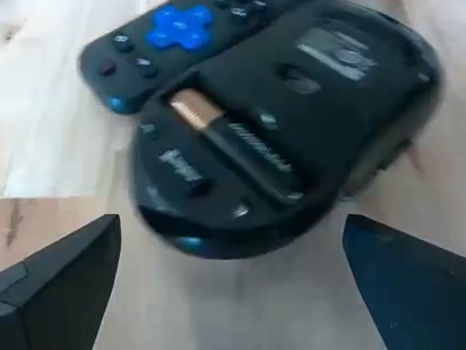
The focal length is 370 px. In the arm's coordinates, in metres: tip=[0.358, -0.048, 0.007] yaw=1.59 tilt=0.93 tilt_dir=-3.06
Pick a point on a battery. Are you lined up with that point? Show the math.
Battery: pixel (227, 135)
Going straight down, the gripper lands at: (231, 231)
Gap right in the image ≈ 0.000 m
Gap up in the image ≈ 0.019 m
Image right, in the arm's axes = (cos(yaw), sin(yaw)) = (cos(1.59), sin(1.59)) = (-0.019, 1.000)
Image up, in the arm's axes = (-sin(yaw), cos(yaw)) = (-1.000, -0.019)
Move = gap right * image right + gap up * image up = 0.000 * (-0.019, 1.000) + 0.019 * (-1.000, -0.019) = (-0.019, 0.000) m
Target = tip + move = (0.358, -0.048) + (-0.019, 0.000) = (0.339, -0.048) m
Distance to move = sqrt((-0.019)^2 + 0.000^2) = 0.019 m
Lined up (within 0.02 m)? 0.019 < 0.02, so yes
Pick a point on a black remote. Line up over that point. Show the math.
Black remote: pixel (206, 16)
Going straight down, the gripper lands at: (231, 231)
Gap right in the image ≈ -0.005 m
Gap up in the image ≈ 0.095 m
Image right, in the arm's axes = (cos(yaw), sin(yaw)) = (cos(1.59), sin(1.59)) = (-0.019, 1.000)
Image up, in the arm's axes = (-sin(yaw), cos(yaw)) = (-1.000, -0.019)
Move = gap right * image right + gap up * image up = -0.005 * (-0.019, 1.000) + 0.095 * (-1.000, -0.019) = (-0.095, -0.007) m
Target = tip + move = (0.358, -0.048) + (-0.095, -0.007) = (0.263, -0.055) m
Distance to move = sqrt((-0.095)^2 + (-0.007)^2) = 0.095 m
Already lined up (within 0.02 m)? 0.095 >= 0.02, so no
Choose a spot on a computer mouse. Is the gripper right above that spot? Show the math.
Computer mouse: pixel (286, 130)
Going straight down, the gripper lands at: (231, 231)
Gap right in the image ≈ 0.016 m
Gap up in the image ≈ 0.018 m
Image right, in the arm's axes = (cos(yaw), sin(yaw)) = (cos(1.59), sin(1.59)) = (-0.019, 1.000)
Image up, in the arm's axes = (-sin(yaw), cos(yaw)) = (-1.000, -0.019)
Move = gap right * image right + gap up * image up = 0.016 * (-0.019, 1.000) + 0.018 * (-1.000, -0.019) = (-0.018, 0.016) m
Target = tip + move = (0.358, -0.048) + (-0.018, 0.016) = (0.340, -0.032) m
Distance to move = sqrt((-0.018)^2 + 0.016^2) = 0.024 m
Lined up (within 0.02 m)? 0.024 >= 0.02, so no
